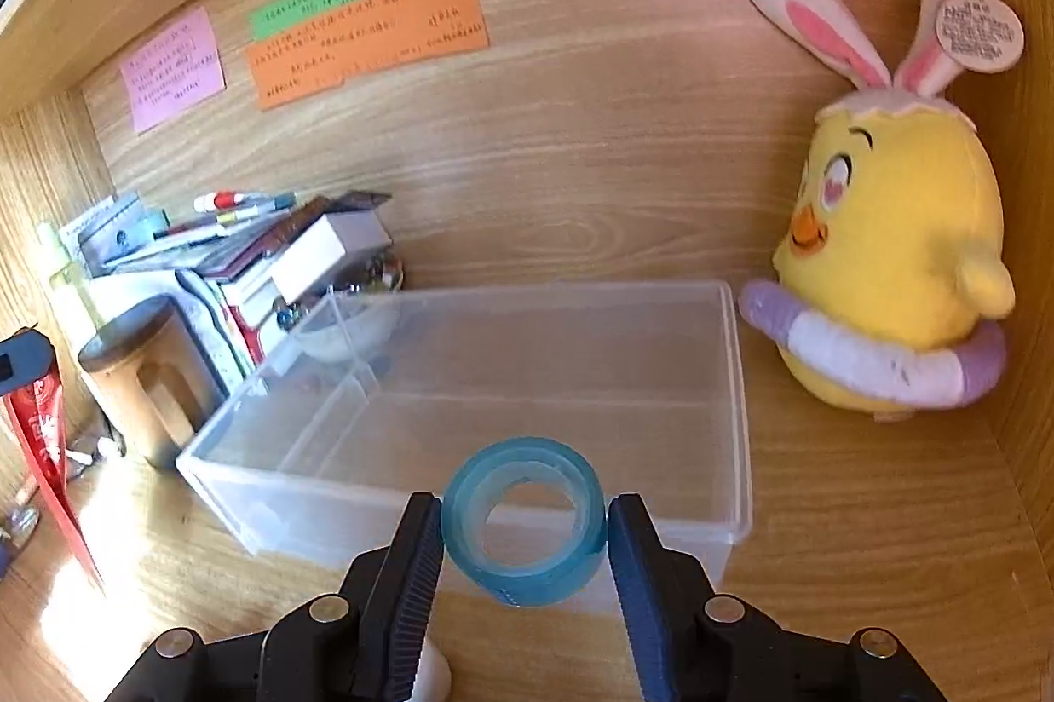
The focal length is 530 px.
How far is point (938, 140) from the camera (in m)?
0.16
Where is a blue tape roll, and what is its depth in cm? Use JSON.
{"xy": [499, 467], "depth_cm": 12.7}
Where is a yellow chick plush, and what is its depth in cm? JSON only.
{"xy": [888, 262], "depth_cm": 19.0}
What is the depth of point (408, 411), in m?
0.35
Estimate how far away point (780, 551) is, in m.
0.21
